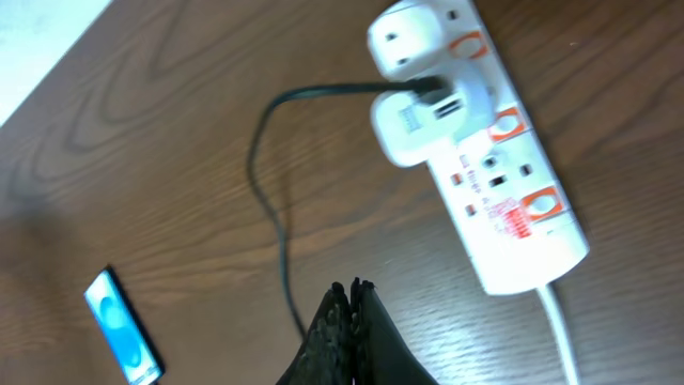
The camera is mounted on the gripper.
(1) Which is more close to camera, the spot at (134, 102) or the spot at (664, 313)?
Solution: Looks like the spot at (664, 313).
(2) Which is more close to camera, the spot at (46, 159) or the spot at (680, 121)?
Solution: Looks like the spot at (680, 121).
(3) Which is more close to camera, the spot at (445, 76) or the spot at (306, 327)?
Solution: Looks like the spot at (445, 76).
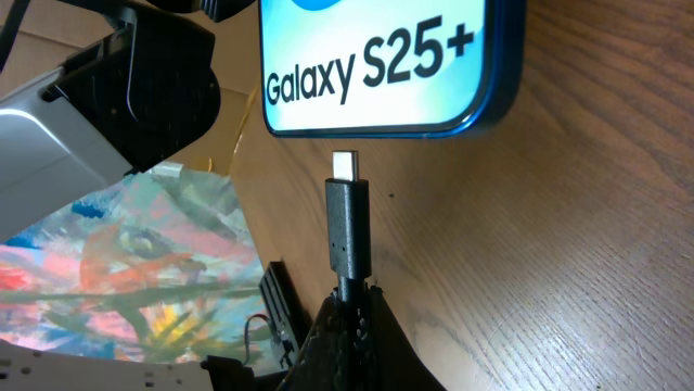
(4) Which is more close to camera, the spot at (203, 99) or the spot at (489, 314)?
Solution: Looks like the spot at (203, 99).
(5) Which is more close to camera, the spot at (31, 240) or the spot at (153, 316)?
Solution: Looks like the spot at (31, 240).
(6) Which is more close to camera, the spot at (457, 54) or the spot at (679, 246)?
Solution: Looks like the spot at (457, 54).
